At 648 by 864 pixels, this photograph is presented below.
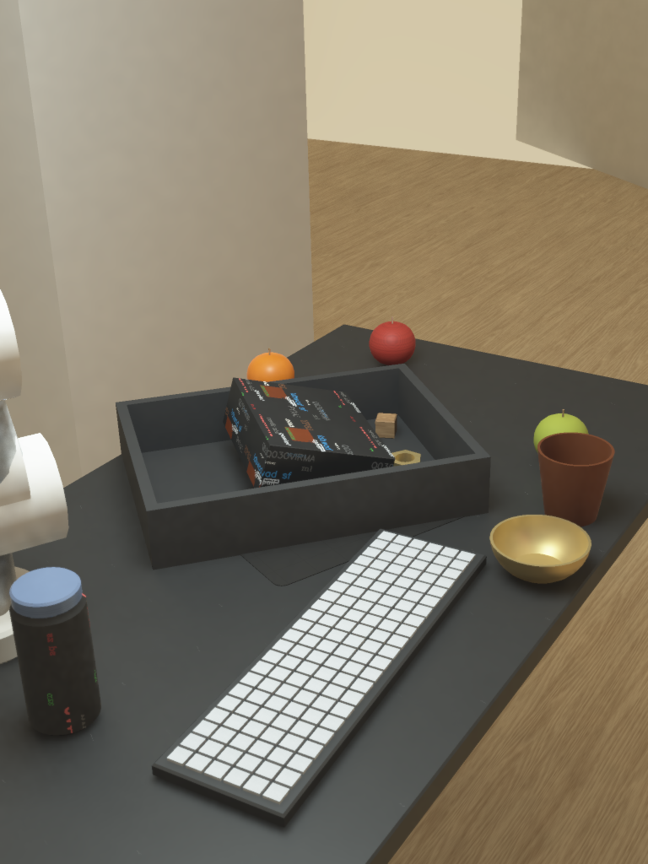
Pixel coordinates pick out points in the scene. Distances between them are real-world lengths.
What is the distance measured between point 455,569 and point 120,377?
1250 mm

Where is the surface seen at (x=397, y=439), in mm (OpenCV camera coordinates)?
(99, 10, 1529)

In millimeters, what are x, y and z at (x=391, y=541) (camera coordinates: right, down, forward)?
(75, 122, 1269)

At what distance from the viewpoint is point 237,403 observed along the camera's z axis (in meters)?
1.435

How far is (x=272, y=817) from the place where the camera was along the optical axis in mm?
909

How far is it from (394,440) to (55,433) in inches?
38.15

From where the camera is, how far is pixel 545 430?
56.24 inches

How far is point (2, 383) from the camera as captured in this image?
978mm

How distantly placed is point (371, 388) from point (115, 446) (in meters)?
0.919

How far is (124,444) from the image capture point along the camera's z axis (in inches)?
56.17

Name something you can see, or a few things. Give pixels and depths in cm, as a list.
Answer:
- jar (55,650): 97.0 cm
- bowl (540,547): 126.3 cm

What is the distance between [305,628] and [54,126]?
4.057 feet

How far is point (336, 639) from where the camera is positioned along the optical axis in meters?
1.105

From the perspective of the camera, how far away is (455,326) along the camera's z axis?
147.22 inches

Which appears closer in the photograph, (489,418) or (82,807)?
(82,807)

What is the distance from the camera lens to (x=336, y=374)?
1552 mm

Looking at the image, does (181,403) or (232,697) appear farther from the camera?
(181,403)

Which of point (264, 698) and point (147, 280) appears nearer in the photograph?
point (264, 698)
